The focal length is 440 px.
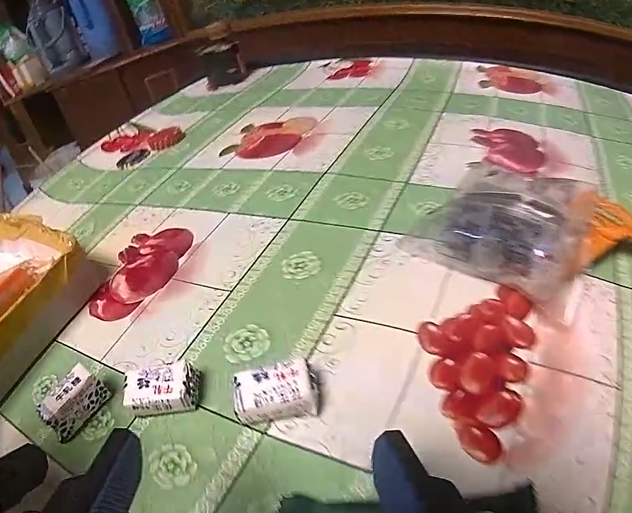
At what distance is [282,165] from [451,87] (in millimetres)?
226

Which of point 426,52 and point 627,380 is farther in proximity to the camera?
point 426,52

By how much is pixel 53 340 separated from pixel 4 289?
0.170 feet

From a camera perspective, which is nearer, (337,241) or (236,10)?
(337,241)

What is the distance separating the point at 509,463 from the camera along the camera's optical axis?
0.14 m

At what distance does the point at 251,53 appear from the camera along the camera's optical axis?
1268 millimetres

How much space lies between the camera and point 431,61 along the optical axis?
0.49m

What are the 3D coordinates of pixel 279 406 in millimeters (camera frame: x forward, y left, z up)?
(161, 14, -58)

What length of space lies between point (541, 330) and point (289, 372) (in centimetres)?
11.8

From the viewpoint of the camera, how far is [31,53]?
4.833 ft

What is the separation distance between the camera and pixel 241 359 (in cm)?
19.7

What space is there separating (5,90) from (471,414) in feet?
7.31

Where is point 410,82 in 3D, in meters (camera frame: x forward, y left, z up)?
(0.456, -0.109, 0.196)

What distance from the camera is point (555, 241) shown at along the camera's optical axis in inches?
6.67

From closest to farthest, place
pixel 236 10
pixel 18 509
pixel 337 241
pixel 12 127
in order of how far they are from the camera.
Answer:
1. pixel 18 509
2. pixel 337 241
3. pixel 236 10
4. pixel 12 127

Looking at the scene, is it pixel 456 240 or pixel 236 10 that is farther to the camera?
pixel 236 10

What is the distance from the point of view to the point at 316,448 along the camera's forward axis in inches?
6.17

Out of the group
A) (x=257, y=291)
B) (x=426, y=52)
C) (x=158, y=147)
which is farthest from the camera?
(x=426, y=52)

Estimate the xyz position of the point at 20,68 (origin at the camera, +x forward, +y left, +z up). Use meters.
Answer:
(1.486, 1.248, 0.905)

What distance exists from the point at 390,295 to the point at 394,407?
63 mm

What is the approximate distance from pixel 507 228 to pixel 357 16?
1.11 m

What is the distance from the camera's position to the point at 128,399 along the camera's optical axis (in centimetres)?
16.9

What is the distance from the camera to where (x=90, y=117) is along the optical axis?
4.838ft
